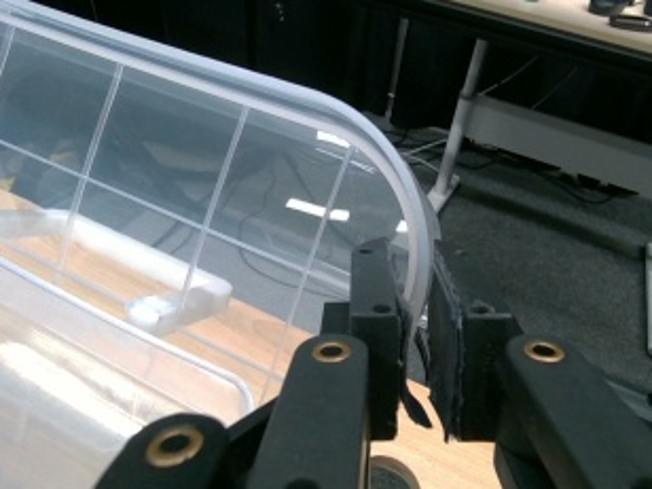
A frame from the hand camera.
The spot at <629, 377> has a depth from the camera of 112 centimetres.
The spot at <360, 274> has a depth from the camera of 10 centimetres.
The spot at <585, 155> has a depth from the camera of 133 centimetres.
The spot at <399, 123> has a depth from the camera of 200 centimetres.
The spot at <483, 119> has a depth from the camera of 141 centimetres.
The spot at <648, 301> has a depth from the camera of 127 centimetres.
